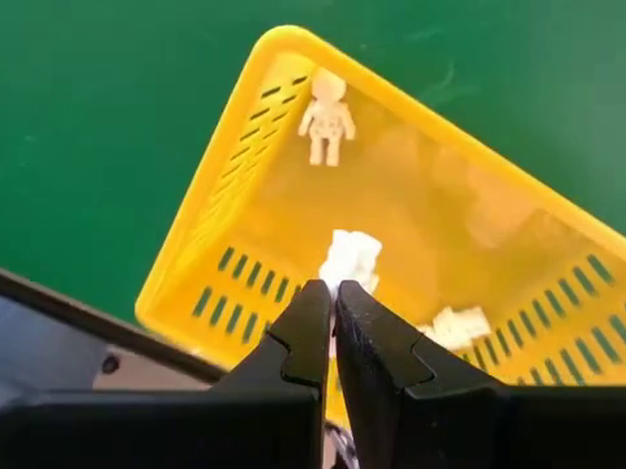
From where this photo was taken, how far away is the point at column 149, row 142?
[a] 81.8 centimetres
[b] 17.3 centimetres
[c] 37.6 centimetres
b

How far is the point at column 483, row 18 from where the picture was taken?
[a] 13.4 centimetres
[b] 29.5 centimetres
a

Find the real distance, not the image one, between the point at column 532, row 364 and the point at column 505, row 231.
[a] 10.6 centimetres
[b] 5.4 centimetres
b

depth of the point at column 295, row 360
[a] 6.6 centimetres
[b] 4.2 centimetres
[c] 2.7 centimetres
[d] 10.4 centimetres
a

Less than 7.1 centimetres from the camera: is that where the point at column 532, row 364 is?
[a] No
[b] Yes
a

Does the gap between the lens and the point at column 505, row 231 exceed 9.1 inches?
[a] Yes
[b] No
b

